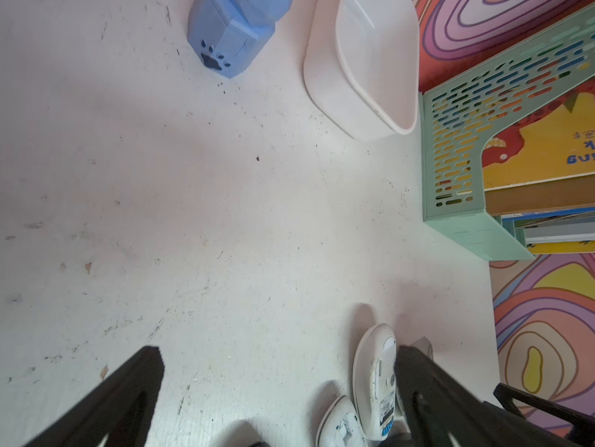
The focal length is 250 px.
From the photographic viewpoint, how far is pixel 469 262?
57.9cm

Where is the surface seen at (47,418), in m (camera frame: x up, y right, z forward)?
(-0.101, -0.139, 0.128)

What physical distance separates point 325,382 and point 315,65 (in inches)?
12.60

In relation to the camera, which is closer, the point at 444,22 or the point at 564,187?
the point at 564,187

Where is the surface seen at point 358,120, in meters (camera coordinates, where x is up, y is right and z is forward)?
(0.117, 0.073, 0.309)

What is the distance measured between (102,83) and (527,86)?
0.551 meters

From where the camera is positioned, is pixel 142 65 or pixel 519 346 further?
pixel 519 346

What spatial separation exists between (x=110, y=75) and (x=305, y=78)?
0.664ft

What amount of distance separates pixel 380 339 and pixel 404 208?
0.219 metres

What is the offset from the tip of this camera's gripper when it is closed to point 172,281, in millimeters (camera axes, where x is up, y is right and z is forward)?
(9, -85, 84)

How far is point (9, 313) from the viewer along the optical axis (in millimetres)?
123

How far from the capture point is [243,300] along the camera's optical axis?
0.707 ft

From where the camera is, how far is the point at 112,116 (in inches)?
6.52

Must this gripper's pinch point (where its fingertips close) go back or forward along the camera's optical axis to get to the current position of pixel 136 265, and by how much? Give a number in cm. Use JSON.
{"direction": "forward", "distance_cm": 7.0}

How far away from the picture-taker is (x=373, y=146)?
15.25 inches

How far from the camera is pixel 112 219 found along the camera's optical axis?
159 millimetres

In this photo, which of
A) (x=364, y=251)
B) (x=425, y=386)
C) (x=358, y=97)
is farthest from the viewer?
(x=364, y=251)

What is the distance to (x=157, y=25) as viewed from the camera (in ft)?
0.640

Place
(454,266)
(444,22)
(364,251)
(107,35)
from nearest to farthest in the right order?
1. (107,35)
2. (364,251)
3. (444,22)
4. (454,266)

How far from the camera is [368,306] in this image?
0.328 m

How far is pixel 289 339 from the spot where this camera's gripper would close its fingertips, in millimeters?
157

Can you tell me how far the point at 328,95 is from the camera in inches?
11.35

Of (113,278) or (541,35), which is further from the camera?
(541,35)

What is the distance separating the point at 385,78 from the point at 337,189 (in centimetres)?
20.7

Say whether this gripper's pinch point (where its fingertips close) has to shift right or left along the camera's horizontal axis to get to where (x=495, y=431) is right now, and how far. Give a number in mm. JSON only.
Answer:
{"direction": "right", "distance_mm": 53}

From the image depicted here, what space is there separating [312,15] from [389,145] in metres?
0.210

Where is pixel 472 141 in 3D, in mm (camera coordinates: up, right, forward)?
(128, 289, 439)
